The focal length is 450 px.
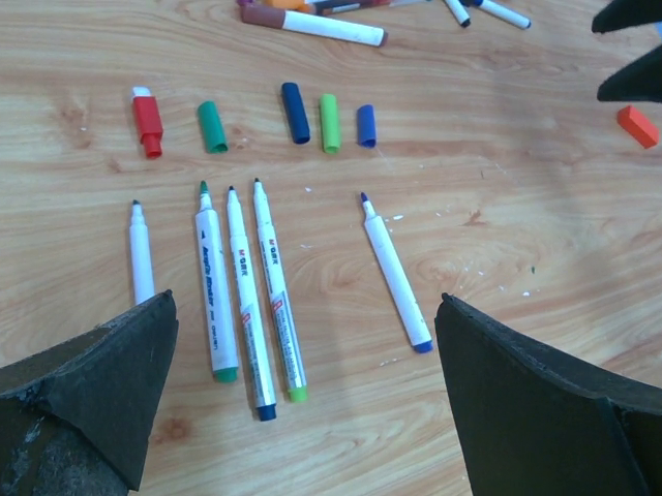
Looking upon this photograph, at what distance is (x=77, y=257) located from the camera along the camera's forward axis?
0.705 ft

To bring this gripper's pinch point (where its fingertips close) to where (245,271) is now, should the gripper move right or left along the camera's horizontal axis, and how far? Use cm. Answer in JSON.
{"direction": "left", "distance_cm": 3.9}

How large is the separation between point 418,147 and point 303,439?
23.1cm

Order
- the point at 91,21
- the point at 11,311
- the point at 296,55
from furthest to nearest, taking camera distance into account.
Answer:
the point at 296,55, the point at 91,21, the point at 11,311

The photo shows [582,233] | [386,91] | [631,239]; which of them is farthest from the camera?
[631,239]

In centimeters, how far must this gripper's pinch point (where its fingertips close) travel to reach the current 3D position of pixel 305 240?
13.3

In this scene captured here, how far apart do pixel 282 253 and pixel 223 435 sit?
0.347ft

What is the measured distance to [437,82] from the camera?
0.393 metres

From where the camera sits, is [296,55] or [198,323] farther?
[296,55]

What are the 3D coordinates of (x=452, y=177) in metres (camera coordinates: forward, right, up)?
(0.361, 0.096, 0.056)

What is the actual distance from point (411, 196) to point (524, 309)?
126mm

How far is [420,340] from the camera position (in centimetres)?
28.5

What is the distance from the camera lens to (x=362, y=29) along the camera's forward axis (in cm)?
35.2

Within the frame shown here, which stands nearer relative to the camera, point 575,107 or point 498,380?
point 498,380

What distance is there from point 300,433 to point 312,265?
9.7 centimetres

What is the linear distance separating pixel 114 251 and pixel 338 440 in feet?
0.519

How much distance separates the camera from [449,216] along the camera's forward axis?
0.345 metres

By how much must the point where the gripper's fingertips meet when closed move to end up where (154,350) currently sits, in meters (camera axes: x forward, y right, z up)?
(-0.024, -0.042, -0.010)

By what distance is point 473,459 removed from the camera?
0.117 metres

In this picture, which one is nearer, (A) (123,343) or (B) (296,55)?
(A) (123,343)

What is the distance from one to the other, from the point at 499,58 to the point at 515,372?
43.6 cm

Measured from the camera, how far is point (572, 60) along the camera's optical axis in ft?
1.711

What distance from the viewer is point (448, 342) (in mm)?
137

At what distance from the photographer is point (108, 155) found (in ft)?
0.782

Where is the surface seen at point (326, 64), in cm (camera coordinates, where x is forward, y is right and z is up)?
(33.7, -0.4, 13.8)

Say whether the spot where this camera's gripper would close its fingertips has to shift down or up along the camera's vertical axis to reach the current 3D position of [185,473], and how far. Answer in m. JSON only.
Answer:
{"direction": "down", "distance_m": 0.088}

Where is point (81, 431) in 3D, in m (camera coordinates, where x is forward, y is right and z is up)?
(0.084, -0.049, -0.036)
